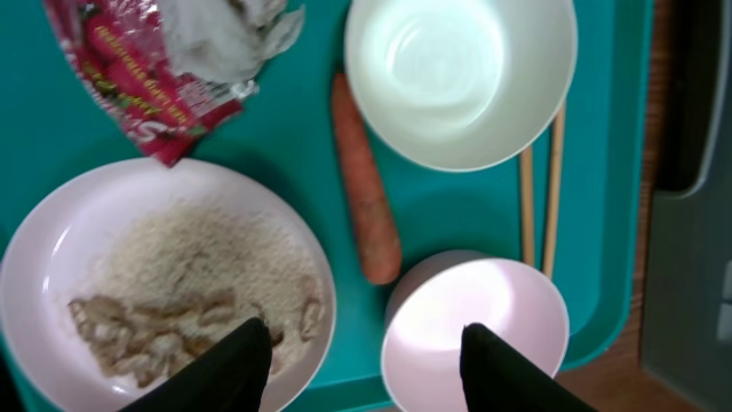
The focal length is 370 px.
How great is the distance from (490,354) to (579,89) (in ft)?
0.760

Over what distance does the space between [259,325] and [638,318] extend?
334mm

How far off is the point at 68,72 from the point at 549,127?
11.50 inches

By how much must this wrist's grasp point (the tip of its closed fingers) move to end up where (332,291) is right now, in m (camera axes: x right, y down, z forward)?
(-0.021, 0.019, 0.137)

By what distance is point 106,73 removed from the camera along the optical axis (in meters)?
0.182

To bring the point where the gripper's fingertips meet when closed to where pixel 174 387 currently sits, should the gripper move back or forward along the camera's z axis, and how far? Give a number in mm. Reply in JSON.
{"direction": "back", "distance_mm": 35}

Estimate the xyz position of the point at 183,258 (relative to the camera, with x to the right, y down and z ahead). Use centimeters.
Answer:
(-11.0, 3.0, 22.2)

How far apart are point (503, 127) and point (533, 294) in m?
0.114

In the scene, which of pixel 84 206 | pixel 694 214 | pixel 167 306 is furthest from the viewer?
pixel 694 214

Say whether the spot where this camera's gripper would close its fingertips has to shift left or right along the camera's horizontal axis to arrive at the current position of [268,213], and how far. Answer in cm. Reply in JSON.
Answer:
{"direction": "left", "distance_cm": 5.8}

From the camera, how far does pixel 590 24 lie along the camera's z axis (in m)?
0.236

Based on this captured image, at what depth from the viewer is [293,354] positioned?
0.249m

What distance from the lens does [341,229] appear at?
244mm

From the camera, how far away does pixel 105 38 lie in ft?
0.597

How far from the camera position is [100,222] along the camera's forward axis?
211 mm

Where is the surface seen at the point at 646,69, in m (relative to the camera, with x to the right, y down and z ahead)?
(0.178, -0.088, 0.234)

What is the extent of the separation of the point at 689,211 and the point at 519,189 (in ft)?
0.385

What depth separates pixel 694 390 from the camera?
275mm

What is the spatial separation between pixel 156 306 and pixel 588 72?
0.313 m

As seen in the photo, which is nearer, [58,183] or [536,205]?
[58,183]

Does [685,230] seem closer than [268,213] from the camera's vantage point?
No

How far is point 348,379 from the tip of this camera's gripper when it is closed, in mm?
201

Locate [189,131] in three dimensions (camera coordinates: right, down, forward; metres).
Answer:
(-0.094, -0.040, 0.195)

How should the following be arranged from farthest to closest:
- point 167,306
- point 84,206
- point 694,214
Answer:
point 694,214 > point 167,306 > point 84,206

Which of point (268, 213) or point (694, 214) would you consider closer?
point (268, 213)

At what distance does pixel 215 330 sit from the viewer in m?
0.232

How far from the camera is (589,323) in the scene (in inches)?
11.37
